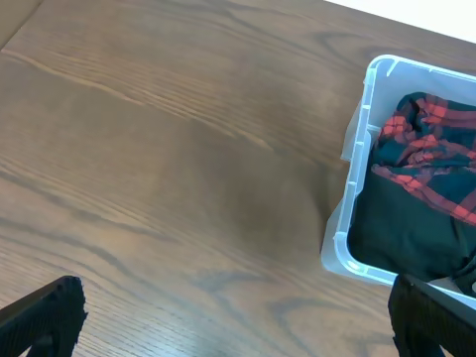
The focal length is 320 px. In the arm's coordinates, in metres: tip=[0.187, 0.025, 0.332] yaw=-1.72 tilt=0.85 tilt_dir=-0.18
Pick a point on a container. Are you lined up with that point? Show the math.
Container: pixel (399, 75)
Spot straight below the gripper: (219, 308)
Gap right in the picture: about 0.228 m
Gap up in the picture: about 0.279 m
Picture right, in the arm's axes = (cos(yaw), sin(yaw)) = (cos(-1.72), sin(-1.72)) = (-0.149, -0.989)
Picture up, in the arm's axes = (-sin(yaw), cos(yaw)) = (0.989, -0.149)
Move = gap right * picture right + gap up * picture up = 0.228 * (-0.149, -0.989) + 0.279 * (0.989, -0.149) = (0.242, -0.267) m
New position = tip + move = (0.187, 0.025) + (0.242, -0.267) = (0.429, -0.242) m
Length of the move = sqrt(0.242^2 + (-0.267)^2) = 0.360 m
Lined up (within 0.02 m)? 0.360 >= 0.02, so no
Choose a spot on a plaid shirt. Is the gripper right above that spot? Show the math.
Plaid shirt: pixel (460, 152)
Spot straight below the gripper: (219, 308)
Gap right in the picture: about 0.292 m
Gap up in the picture: about 0.176 m
Picture right, in the arm's axes = (cos(yaw), sin(yaw)) = (cos(-1.72), sin(-1.72)) = (-0.149, -0.989)
Picture up, in the arm's axes = (-sin(yaw), cos(yaw)) = (0.989, -0.149)
Move = gap right * picture right + gap up * picture up = 0.292 * (-0.149, -0.989) + 0.176 * (0.989, -0.149) = (0.131, -0.315) m
New position = tip + move = (0.187, 0.025) + (0.131, -0.315) = (0.318, -0.290) m
Length of the move = sqrt(0.131^2 + (-0.315)^2) = 0.341 m
Lined up (within 0.02 m)? 0.341 >= 0.02, so no
